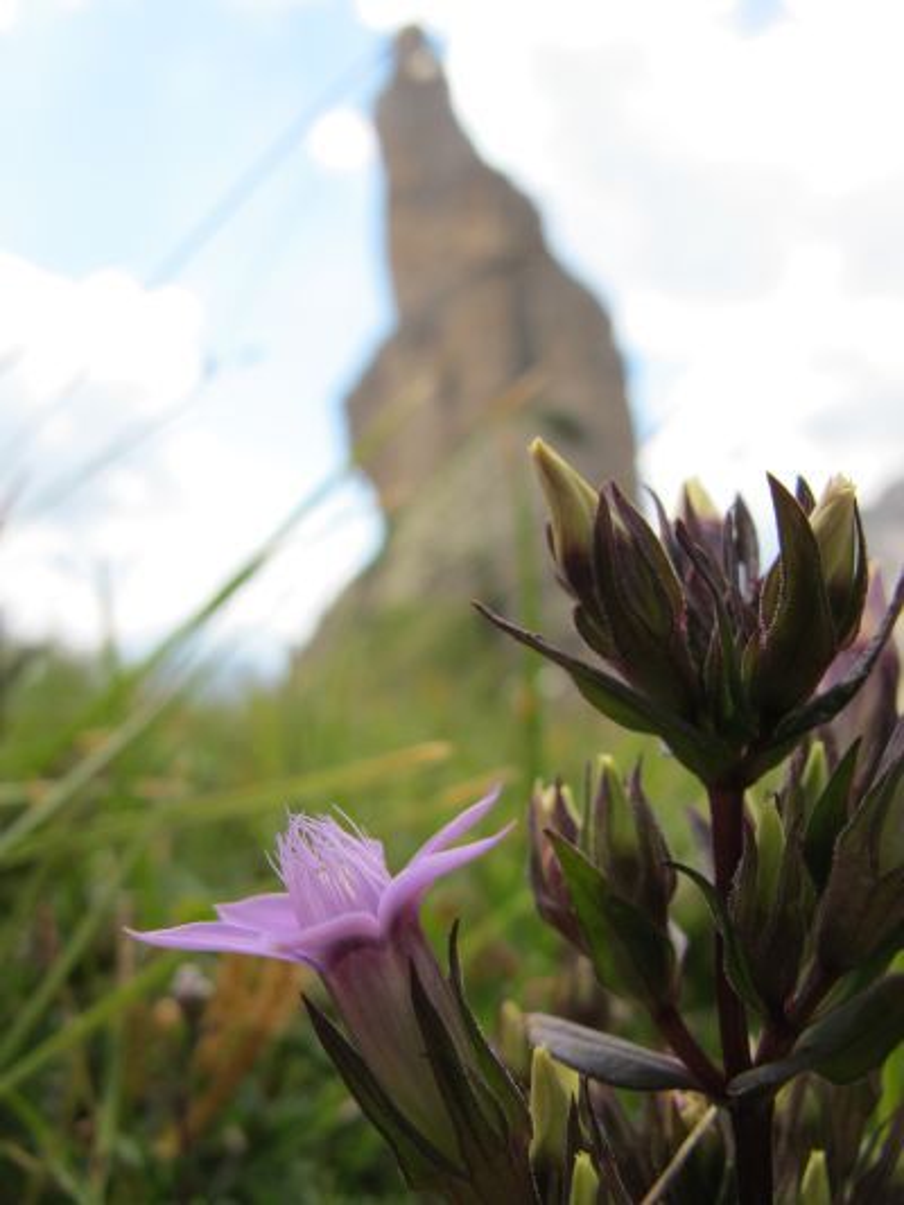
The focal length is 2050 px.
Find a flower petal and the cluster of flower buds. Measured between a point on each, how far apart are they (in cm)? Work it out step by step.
Flower petal: at (213, 939), depth ~ 15.3 cm
Cluster of flower buds: at (609, 882), depth ~ 17.0 cm
Offset in the image plane ~ 3.1 cm
Depth offset = 17.0 - 15.3 = 1.7 cm
Straight-line distance = sqrt(offset in the image plane**2 + depth offset**2) = sqrt(3.1**2 + 1.7**2) = 3.5 cm
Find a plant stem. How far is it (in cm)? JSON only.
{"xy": [733, 1011], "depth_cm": 16.8}
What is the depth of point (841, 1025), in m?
0.156
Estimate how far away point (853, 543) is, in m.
0.168
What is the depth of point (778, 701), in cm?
16.5
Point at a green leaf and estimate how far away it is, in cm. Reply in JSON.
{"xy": [473, 1108], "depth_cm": 16.5}
